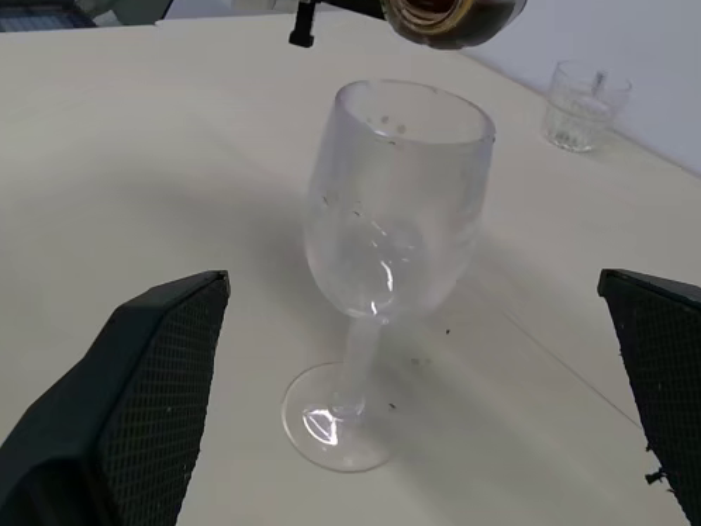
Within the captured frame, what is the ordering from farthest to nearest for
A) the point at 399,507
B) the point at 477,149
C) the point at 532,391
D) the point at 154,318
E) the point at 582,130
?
1. the point at 582,130
2. the point at 532,391
3. the point at 399,507
4. the point at 477,149
5. the point at 154,318

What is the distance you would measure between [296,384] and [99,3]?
3.079 ft

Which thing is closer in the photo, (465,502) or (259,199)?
(465,502)

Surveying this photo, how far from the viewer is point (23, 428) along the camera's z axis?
6.2 cm

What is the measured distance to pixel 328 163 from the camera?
0.669 ft

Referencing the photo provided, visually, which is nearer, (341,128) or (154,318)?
(154,318)

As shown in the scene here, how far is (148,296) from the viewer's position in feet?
0.28

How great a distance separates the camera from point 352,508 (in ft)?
0.88

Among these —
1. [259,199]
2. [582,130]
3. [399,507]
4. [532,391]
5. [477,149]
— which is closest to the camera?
[477,149]

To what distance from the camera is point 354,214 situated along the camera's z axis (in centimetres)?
20.0

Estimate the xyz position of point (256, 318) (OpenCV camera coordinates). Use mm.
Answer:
(-58, 34, 346)

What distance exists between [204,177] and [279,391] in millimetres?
216

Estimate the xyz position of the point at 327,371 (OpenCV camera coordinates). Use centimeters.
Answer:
(-1.3, 6.2, 32.5)

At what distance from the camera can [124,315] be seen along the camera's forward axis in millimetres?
77

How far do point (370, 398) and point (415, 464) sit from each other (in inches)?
1.71

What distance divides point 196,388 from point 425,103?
6.42 inches

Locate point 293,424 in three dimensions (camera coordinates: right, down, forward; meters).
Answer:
(-0.030, 0.083, 0.295)

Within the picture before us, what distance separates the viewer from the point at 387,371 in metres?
0.33

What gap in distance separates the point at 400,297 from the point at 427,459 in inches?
4.78

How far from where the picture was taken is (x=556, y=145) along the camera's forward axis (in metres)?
0.62

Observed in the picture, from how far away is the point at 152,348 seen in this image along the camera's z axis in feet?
0.23

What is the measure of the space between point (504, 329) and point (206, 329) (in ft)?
1.03

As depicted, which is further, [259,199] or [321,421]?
[259,199]
